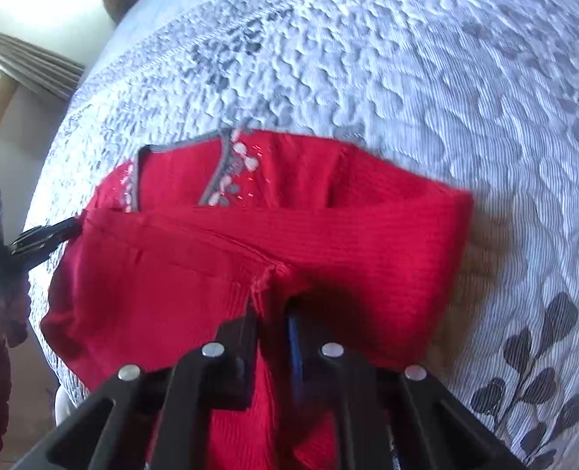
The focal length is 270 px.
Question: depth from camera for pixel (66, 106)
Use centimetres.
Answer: roughly 92.9 cm

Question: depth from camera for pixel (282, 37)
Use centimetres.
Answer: roughly 24.1 cm

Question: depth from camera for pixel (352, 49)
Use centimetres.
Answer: roughly 18.6 cm

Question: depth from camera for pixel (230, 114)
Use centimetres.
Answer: roughly 24.5 cm

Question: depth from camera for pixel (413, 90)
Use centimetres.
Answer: roughly 14.7 cm

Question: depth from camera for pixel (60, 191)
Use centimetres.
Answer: roughly 46.7 cm

